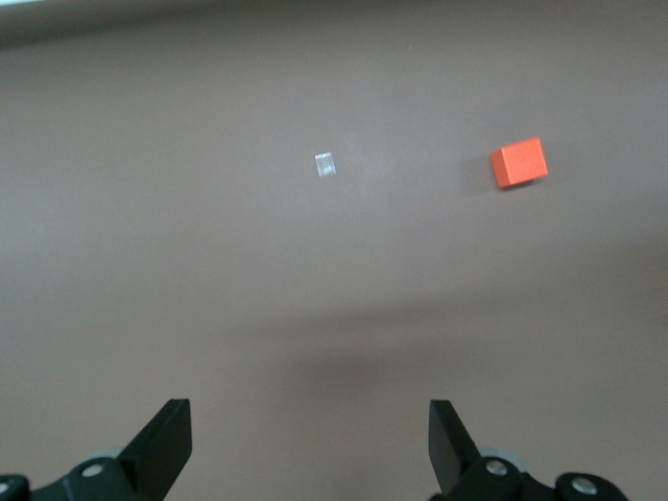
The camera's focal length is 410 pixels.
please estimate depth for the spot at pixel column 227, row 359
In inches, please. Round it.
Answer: 24
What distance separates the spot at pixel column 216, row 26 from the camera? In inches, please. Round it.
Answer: 22
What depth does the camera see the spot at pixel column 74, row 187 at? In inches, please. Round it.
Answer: 24
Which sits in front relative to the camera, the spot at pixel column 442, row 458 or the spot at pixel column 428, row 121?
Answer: spot at pixel column 442, row 458
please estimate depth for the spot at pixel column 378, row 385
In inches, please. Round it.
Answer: 23
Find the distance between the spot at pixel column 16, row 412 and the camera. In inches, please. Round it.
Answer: 25
